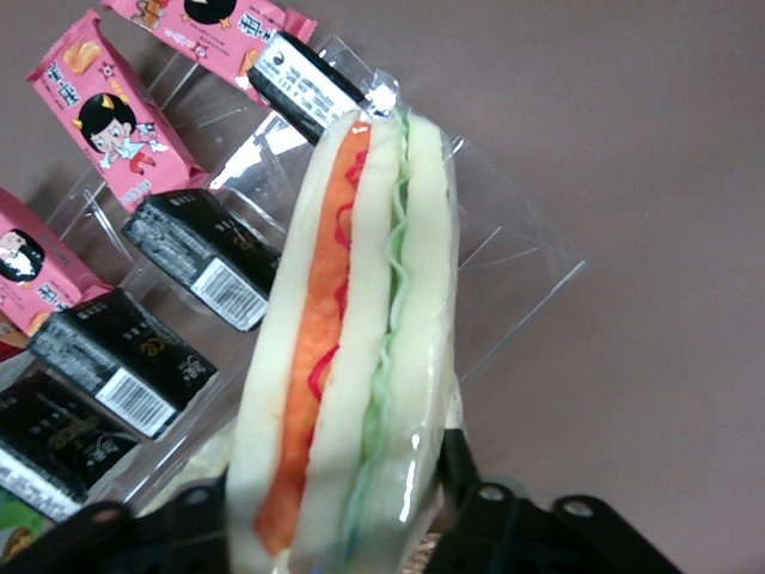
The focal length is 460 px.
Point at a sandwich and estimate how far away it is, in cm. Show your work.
Pixel: (352, 382)
Endpoints: (261, 330), (453, 369)
Apparent size = √((453 - 261)² + (369 - 330)²) = 196 px
Physical size ≈ 5.4 cm
Distance from the camera = focal length × physical size / apparent size = 460 × 5.4 / 196 = 12.7 cm
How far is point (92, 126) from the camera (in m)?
0.265
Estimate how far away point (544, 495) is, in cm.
38.3
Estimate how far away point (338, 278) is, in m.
0.132
